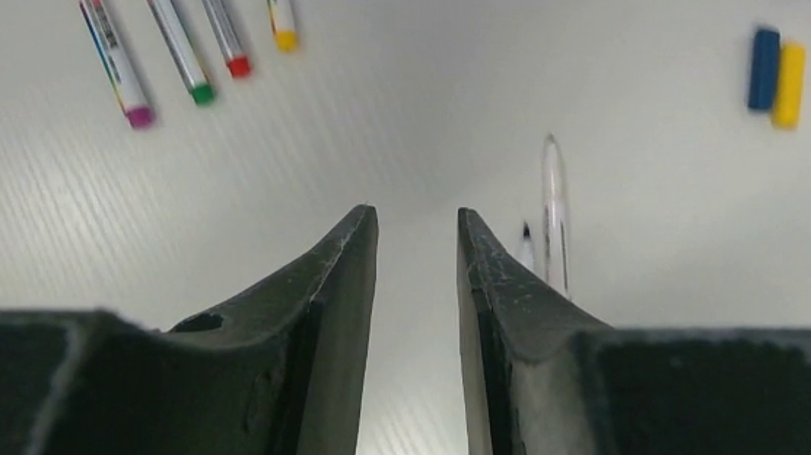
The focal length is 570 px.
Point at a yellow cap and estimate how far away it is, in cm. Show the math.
Position in the image: (786, 105)
Edges: (783, 127), (795, 44)
Span in pixels = sqrt((795 - 783)**2 + (127 - 44)**2) = 84 px
Actual span ~ 4.2 cm
Distance from the camera = focal length * actual span / span in pixels = 570 * 4.2 / 84 = 28.5 cm
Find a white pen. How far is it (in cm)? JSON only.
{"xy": [553, 169], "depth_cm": 26.9}
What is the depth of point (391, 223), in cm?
26.1
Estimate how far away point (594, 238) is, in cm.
26.9
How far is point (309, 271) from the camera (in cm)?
9.9
